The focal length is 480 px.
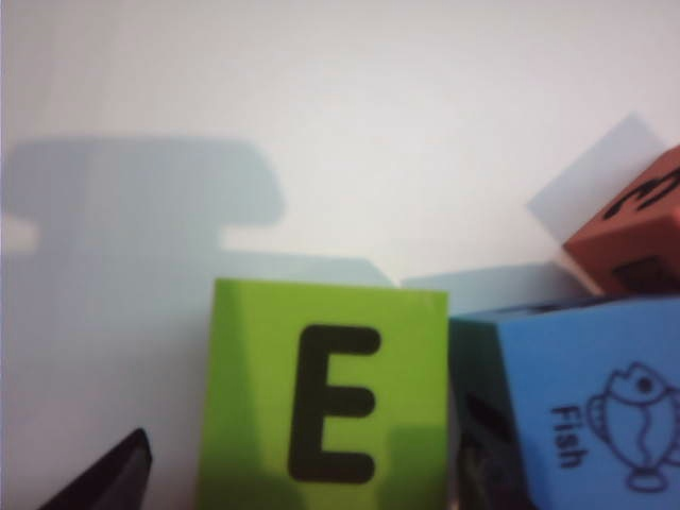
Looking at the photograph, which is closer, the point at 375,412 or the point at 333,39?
the point at 375,412

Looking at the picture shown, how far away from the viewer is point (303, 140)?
6.19 inches

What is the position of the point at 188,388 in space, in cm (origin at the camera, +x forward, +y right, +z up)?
(14.5, -4.8, -4.0)

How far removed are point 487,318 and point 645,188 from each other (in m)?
0.066

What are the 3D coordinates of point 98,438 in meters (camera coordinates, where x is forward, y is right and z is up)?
(0.142, -0.074, -0.053)

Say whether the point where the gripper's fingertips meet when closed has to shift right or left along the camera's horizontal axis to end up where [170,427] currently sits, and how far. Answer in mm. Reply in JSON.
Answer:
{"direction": "left", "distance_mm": 44}

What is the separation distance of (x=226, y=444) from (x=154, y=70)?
0.123 m

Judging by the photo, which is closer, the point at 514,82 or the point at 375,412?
the point at 375,412

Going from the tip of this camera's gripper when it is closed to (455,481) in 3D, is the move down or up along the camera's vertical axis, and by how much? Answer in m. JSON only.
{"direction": "down", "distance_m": 0.030}

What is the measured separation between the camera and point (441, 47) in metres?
0.164

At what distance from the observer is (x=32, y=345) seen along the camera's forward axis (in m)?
0.145

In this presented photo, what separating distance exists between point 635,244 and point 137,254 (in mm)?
142

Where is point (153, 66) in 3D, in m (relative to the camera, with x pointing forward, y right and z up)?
(0.158, -0.064, 0.062)

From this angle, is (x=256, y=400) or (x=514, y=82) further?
(x=514, y=82)

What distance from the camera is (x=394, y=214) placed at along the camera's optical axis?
6.11 inches

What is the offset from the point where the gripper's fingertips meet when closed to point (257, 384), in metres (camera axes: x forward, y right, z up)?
(0.002, -0.009, 0.012)

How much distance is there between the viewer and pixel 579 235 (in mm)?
150

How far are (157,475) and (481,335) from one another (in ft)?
0.336

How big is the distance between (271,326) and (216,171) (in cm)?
7.4

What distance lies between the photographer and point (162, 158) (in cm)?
15.4

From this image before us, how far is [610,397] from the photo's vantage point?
9.9 centimetres

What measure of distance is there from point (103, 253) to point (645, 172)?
0.174 m

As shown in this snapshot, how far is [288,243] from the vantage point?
152 millimetres

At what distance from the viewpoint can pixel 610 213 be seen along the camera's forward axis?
0.478 feet

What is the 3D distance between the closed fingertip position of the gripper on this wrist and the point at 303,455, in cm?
0.2
